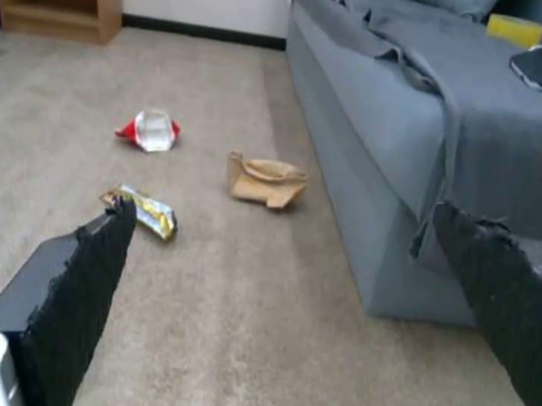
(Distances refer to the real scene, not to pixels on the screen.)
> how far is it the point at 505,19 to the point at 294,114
62.1 centimetres
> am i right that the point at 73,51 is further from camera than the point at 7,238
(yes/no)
Yes
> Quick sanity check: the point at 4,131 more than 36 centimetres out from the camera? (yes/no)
Yes
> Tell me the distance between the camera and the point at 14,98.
102.6 centimetres
